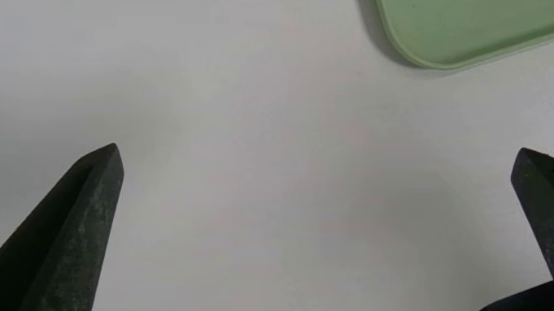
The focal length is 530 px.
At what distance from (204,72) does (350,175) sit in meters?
0.098

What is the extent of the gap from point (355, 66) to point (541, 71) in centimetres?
11.2

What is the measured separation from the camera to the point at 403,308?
11.88 inches

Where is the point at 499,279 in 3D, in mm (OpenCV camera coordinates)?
(133, 74, 308)

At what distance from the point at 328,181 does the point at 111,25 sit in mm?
144

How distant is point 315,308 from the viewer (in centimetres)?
29.5

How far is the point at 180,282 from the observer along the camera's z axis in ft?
0.939

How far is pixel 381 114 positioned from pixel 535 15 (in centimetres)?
10.8

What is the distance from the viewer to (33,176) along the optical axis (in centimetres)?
27.6

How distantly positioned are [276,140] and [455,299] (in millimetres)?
142

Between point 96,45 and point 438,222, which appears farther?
point 438,222

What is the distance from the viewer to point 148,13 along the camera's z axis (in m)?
0.282

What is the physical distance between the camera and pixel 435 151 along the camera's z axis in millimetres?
302

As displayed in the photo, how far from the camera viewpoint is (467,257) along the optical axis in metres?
0.305

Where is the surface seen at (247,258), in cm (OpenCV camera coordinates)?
(-1.6, 5.8, 29.0)

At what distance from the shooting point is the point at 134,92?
28.2 cm

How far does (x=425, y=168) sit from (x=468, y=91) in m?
0.051

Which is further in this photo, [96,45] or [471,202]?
[471,202]

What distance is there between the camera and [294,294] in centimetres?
29.4

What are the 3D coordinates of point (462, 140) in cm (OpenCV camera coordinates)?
(10.7, -0.8, 30.4)
